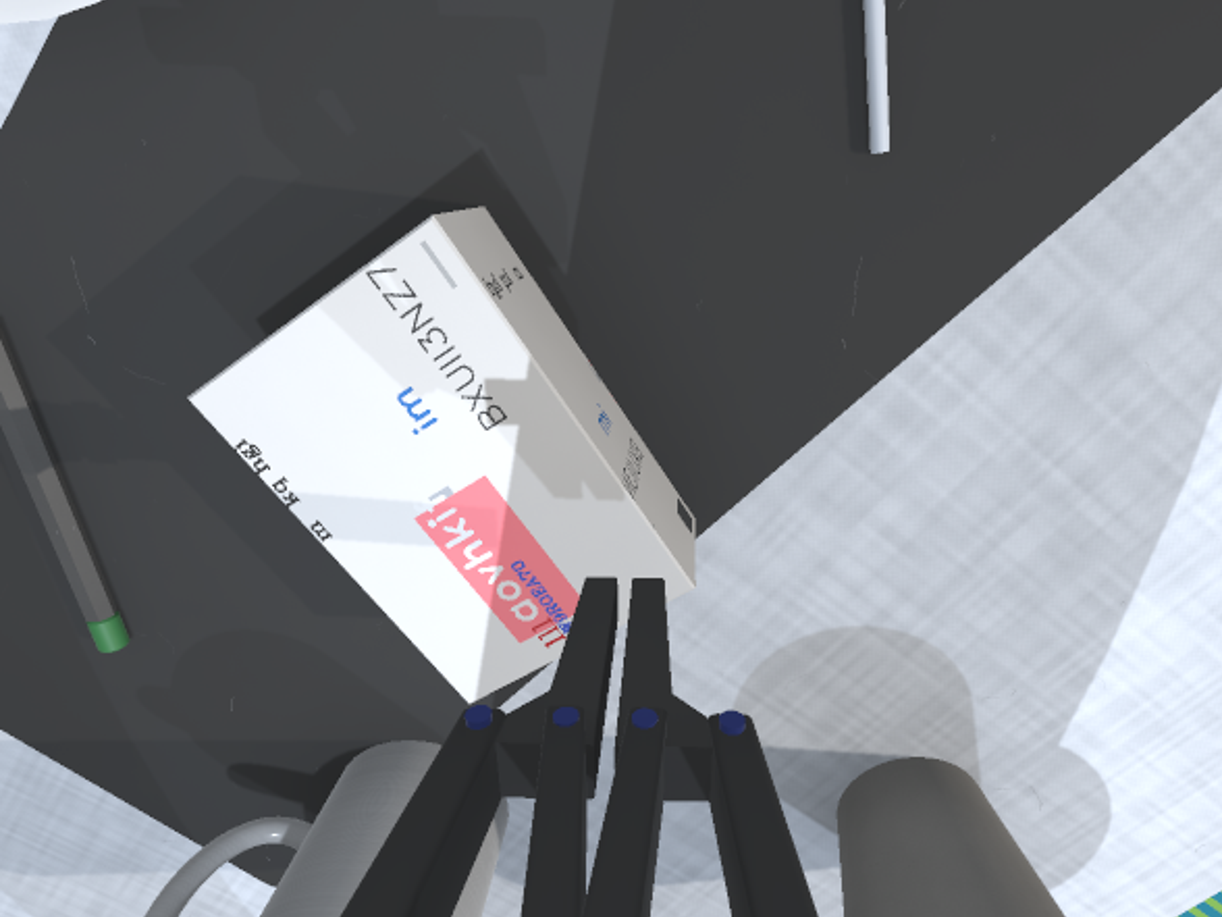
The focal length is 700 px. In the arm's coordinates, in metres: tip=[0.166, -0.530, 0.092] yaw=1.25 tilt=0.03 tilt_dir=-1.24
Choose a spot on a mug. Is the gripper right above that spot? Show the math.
Mug: pixel (321, 880)
Spot straight below the gripper: (634, 538)
Offset right in the picture ≈ -0.105 m
Offset up in the picture ≈ -0.128 m
Picture right, in the arm's axes = (cos(yaw), sin(yaw)) = (cos(1.25), sin(1.25)) = (0.315, 0.949)
Picture up, in the arm's axes = (-sin(yaw), cos(yaw)) = (-0.949, 0.315)
Move = offset right × picture right + offset up × picture up = -0.105 × (0.315, 0.949) + (-0.128) × (-0.949, 0.315) = (0.088, -0.140) m
New position = tip + move = (0.166, -0.530) + (0.088, -0.140) = (0.254, -0.670) m
Length of the move = √(0.088² + (-0.140)²) = 0.165 m
Lined up (within 0.02 m)? 0.165 ≥ 0.02, so no
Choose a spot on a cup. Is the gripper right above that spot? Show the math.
Cup: pixel (946, 891)
Spot straight below the gripper: (634, 538)
Offset right in the picture ≈ 0.106 m
Offset up in the picture ≈ -0.118 m
Picture right, in the arm's axes = (cos(yaw), sin(yaw)) = (cos(1.25), sin(1.25)) = (0.315, 0.949)
Picture up, in the arm's axes = (-sin(yaw), cos(yaw)) = (-0.949, 0.315)
Move = offset right × picture right + offset up × picture up = 0.106 × (0.315, 0.949) + (-0.118) × (-0.949, 0.315) = (0.145, 0.063) m
New position = tip + move = (0.166, -0.530) + (0.145, 0.063) = (0.311, -0.467) m
Length of the move = √(0.145² + 0.063²) = 0.158 m
Lined up (within 0.02 m)? 0.158 ≥ 0.02, so no
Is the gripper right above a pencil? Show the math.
Pencil: pixel (57, 506)
Spot straight below the gripper: (634, 538)
Offset right in the picture ≈ -0.207 m
Offset up in the picture ≈ -0.016 m, ignoring height (the point only appears above the landing spot because of the viewpoint)
Picture right, in the arm's axes = (cos(yaw), sin(yaw)) = (cos(1.25), sin(1.25)) = (0.315, 0.949)
Picture up, in the arm's axes = (-sin(yaw), cos(yaw)) = (-0.949, 0.315)
Move = offset right × picture right + offset up × picture up = -0.207 × (0.315, 0.949) + (-0.016) × (-0.949, 0.315) = (-0.050, -0.201) m
New position = tip + move = (0.166, -0.530) + (-0.050, -0.201) = (0.116, -0.731) m
Length of the move = √((-0.050)² + (-0.201)²) = 0.207 m
Lined up (within 0.02 m)? 0.207 ≥ 0.02, so no
